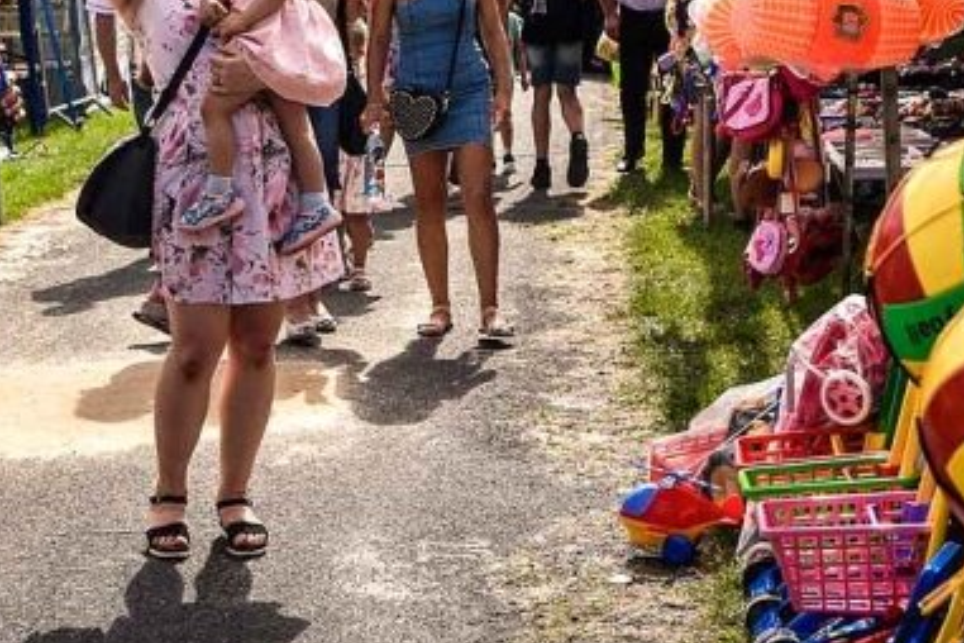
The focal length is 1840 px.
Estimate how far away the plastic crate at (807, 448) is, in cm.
458.6
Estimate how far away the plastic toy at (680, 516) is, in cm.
510.5
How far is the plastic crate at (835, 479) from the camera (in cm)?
402.0
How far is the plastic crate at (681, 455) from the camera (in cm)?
554.3
